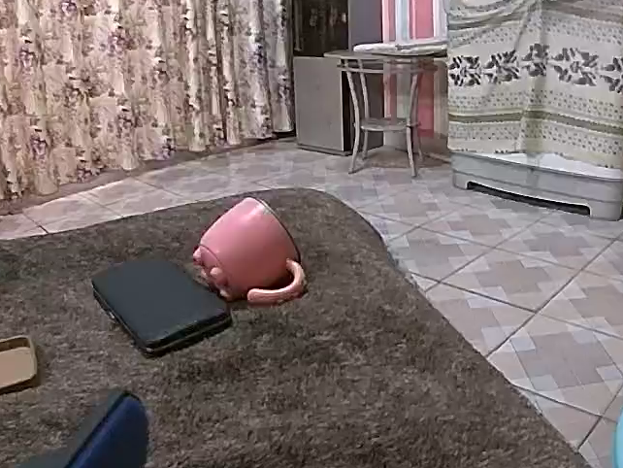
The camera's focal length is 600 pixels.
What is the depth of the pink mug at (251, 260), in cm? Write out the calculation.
Physical size: about 7.9 cm
Edge pixels: (212, 286), (289, 235)
Apparent size = sqrt((289 - 212)^2 + (286 - 235)^2) = 92 px
Depth = focal length * physical size / apparent size = 600 * 7.9 / 92 = 51.5 cm
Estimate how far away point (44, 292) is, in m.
0.50
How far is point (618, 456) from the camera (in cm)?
30.7
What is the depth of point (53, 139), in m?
2.35
